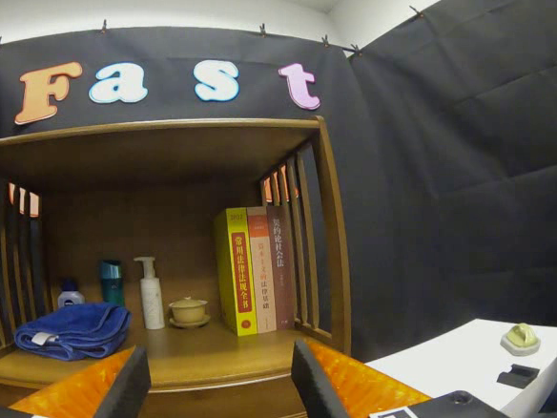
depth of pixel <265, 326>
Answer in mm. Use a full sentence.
From where the picture was taken, pixel <265, 326> is about 585 millimetres away.
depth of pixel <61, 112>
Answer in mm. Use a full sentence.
From where the picture was taken, pixel <61, 112> is about 1245 millimetres away.
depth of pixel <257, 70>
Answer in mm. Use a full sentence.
From where the picture was taken, pixel <257, 70> is about 1756 millimetres away.
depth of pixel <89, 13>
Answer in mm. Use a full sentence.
From where the picture was taken, pixel <89, 13> is about 1467 millimetres away.
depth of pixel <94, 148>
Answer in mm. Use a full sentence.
From where the picture was taken, pixel <94, 148> is about 459 millimetres away.
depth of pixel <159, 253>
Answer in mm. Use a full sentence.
From where the picture was taken, pixel <159, 253> is about 738 millimetres away.
